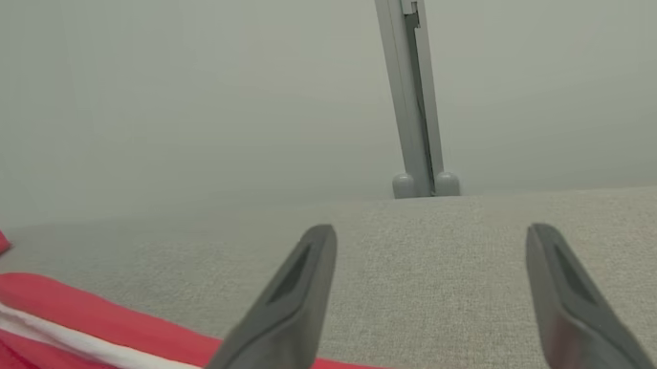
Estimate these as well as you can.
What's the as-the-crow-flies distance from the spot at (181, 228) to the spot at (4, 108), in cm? Estimated: 66.5 cm.
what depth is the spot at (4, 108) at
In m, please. I'd say 0.959 m.
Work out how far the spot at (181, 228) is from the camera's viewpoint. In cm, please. I'd estimate 48.9 cm.
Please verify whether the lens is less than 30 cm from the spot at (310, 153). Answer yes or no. No
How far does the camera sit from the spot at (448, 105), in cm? Approximately 69.6 cm.
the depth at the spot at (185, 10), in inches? It's about 30.0 in away.
